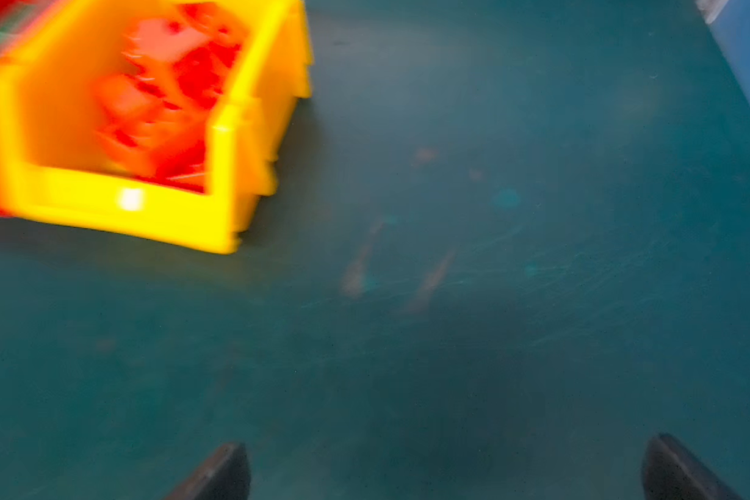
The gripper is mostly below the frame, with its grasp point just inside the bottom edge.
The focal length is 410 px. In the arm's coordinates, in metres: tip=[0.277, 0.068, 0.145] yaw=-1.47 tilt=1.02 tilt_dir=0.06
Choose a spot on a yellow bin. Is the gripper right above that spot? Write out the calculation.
Yellow bin: at (56, 181)
Going straight down, the gripper lands at: (407, 486)
Offset right in the picture ≈ -0.192 m
Offset up in the picture ≈ 0.133 m
Picture right, in the arm's axes = (cos(yaw), sin(yaw)) = (cos(-1.47), sin(-1.47)) = (0.101, -0.995)
Picture up, in the arm's axes = (-sin(yaw), cos(yaw)) = (0.995, 0.101)
Move = offset right * picture right + offset up * picture up = -0.192 * (0.101, -0.995) + 0.133 * (0.995, 0.101) = (0.113, 0.204) m
Goal = tip + move = (0.277, 0.068) + (0.113, 0.204) = (0.390, 0.272) m
Distance to move = sqrt(0.113^2 + 0.204^2) = 0.233 m
Lined up (within 0.02 m)? 0.233 >= 0.02, so no
